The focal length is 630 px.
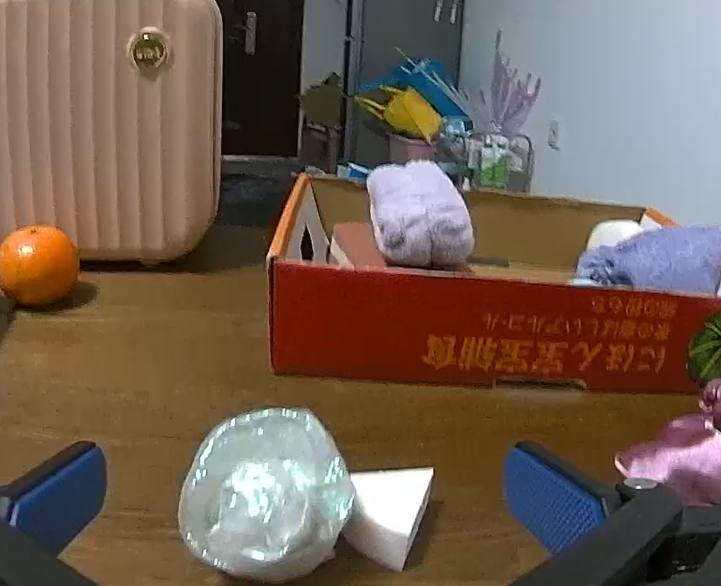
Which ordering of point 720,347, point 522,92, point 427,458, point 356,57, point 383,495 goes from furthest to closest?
point 356,57
point 522,92
point 720,347
point 427,458
point 383,495

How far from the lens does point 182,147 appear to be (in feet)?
1.49

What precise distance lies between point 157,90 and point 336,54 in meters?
4.49

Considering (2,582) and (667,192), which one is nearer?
(2,582)

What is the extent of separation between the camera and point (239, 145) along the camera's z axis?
4.76 metres

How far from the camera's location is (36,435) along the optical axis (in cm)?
28.1

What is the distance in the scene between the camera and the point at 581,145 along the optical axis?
5.663 ft

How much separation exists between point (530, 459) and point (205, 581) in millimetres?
145

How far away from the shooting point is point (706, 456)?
22.2 centimetres

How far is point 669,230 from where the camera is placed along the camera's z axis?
447 mm

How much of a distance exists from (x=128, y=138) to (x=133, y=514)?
304 millimetres

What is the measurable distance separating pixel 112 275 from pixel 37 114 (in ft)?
0.48

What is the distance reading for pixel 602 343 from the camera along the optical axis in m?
0.35

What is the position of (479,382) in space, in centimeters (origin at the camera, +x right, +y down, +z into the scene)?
(7.1, 5.3, 36.4)

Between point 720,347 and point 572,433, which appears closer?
point 572,433

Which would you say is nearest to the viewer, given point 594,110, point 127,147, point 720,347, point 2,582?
point 2,582

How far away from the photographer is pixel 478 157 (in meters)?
2.02

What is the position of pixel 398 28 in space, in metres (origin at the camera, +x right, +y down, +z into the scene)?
(0.201, -1.288, 2.880)

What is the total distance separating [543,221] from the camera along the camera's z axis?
0.56 metres

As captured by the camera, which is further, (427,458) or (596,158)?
(596,158)

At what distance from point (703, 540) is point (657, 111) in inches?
57.70

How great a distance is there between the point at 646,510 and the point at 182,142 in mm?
432

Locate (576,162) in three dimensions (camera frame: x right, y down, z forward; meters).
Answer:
(0.647, -0.385, 1.763)
